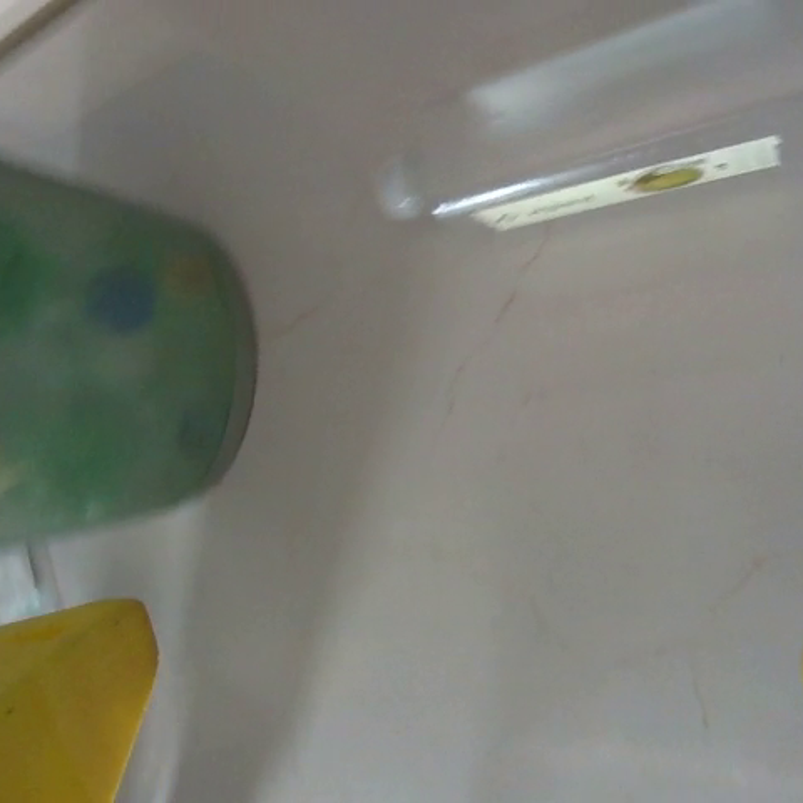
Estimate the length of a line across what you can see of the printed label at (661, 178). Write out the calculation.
True size ≈ 12.3 cm
Endpoints: (480, 221), (778, 151)
Apparent size = √((778 - 480)² + (221 - 151)²) = 306 px
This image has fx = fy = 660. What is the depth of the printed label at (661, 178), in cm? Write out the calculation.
Depth = focal length · true size / apparent size = 660 · 12.3 / 306 = 26.5 cm
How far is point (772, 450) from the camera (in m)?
0.27
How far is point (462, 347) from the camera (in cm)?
34.5
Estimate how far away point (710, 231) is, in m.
0.28
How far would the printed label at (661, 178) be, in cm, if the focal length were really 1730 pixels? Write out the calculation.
Depth = focal length · true size / apparent size = 1730 · 12.3 / 306 = 69.5 cm
